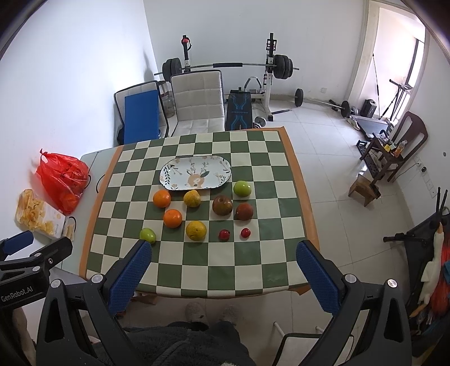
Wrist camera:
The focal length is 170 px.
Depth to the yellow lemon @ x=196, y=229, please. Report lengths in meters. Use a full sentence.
Measured from the camera, the yellow lemon @ x=196, y=229 is 0.477 m away.
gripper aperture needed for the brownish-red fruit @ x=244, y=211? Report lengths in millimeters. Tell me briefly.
In reality, the brownish-red fruit @ x=244, y=211 is 53 mm wide.
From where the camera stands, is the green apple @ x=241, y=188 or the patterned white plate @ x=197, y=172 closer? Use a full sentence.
In the depth comparison of the green apple @ x=241, y=188 and the patterned white plate @ x=197, y=172, the closer one is the green apple.
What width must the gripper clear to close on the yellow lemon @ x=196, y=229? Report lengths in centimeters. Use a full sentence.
The physical width of the yellow lemon @ x=196, y=229 comes out to 6.1 cm.
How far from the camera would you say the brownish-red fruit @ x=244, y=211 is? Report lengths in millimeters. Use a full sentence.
From where the picture was taken, the brownish-red fruit @ x=244, y=211 is about 512 mm away.
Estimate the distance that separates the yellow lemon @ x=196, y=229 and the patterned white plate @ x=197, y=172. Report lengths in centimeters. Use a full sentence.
The vector from the yellow lemon @ x=196, y=229 to the patterned white plate @ x=197, y=172 has a length of 25.0 cm.
